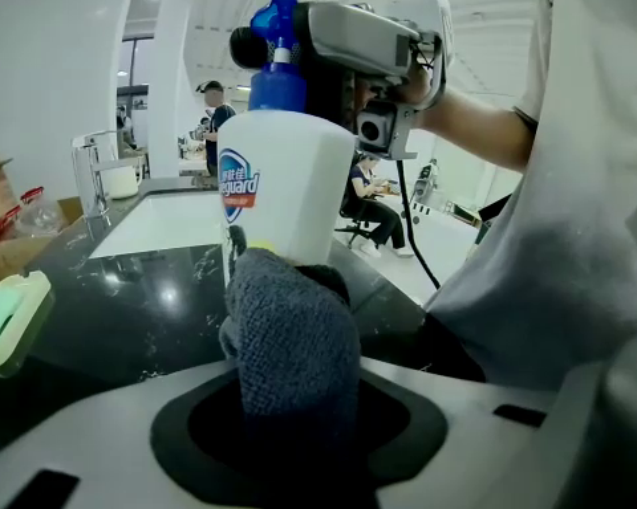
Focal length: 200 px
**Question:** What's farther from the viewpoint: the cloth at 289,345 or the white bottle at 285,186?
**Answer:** The white bottle

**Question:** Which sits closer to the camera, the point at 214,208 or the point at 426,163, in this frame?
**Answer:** The point at 214,208

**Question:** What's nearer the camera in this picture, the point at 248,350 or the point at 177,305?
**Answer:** The point at 248,350

